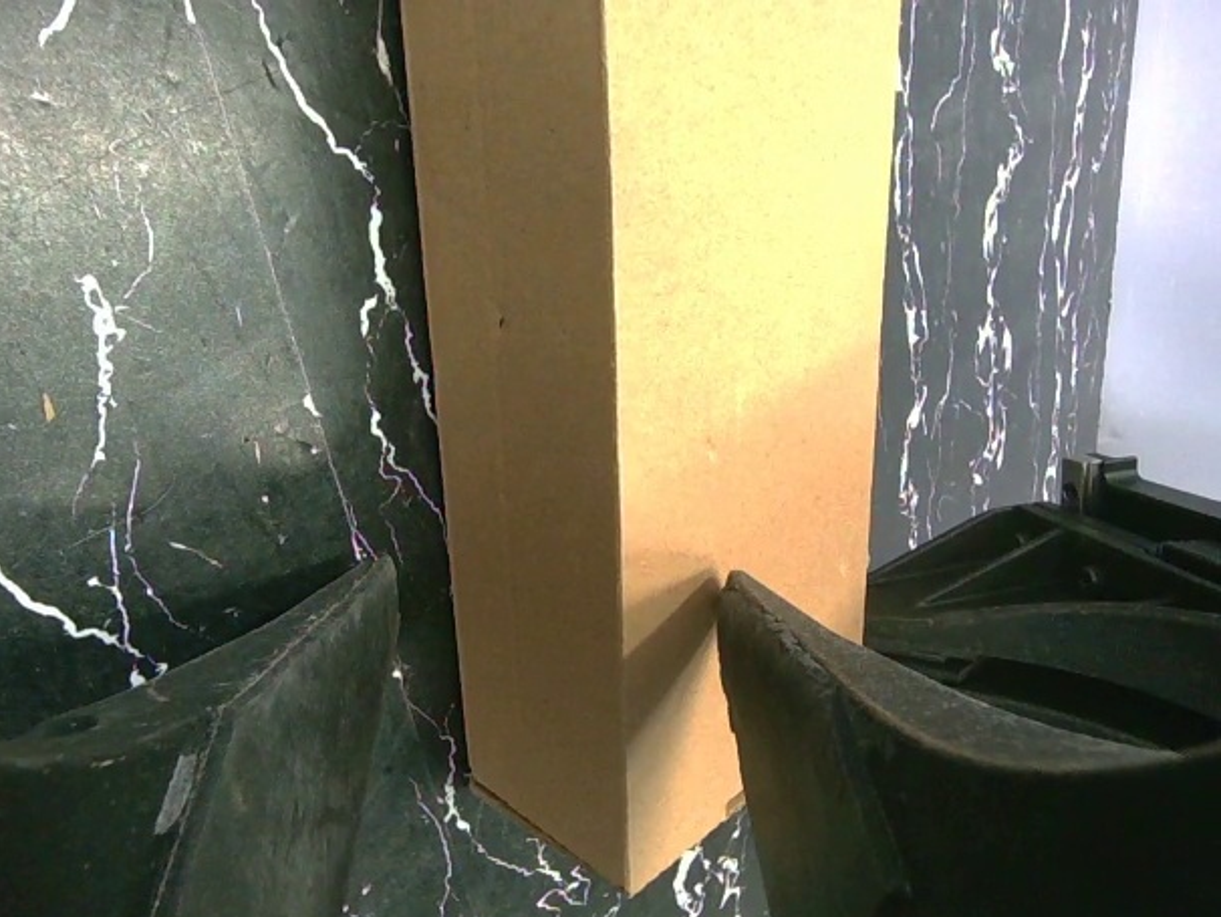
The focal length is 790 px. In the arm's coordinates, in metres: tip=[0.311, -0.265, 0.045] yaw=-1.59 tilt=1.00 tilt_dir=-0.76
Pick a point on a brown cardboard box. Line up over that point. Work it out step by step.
Brown cardboard box: pixel (653, 176)
Spot straight below the gripper: (552, 589)
Gap right in the image ~ -0.002 m
Gap up in the image ~ 0.070 m
Image right, in the arm's axes = (cos(yaw), sin(yaw)) = (cos(-1.59), sin(-1.59)) = (-0.019, -1.000)
Image up, in the arm's axes = (-sin(yaw), cos(yaw)) = (1.000, -0.019)
Move = gap right * image right + gap up * image up = -0.002 * (-0.019, -1.000) + 0.070 * (1.000, -0.019) = (0.070, 0.001) m
Target = tip + move = (0.311, -0.265) + (0.070, 0.001) = (0.381, -0.264) m
Length of the move = sqrt(0.070**2 + 0.001**2) = 0.070 m
Lined up already (within 0.02 m)? 0.070 >= 0.02, so no
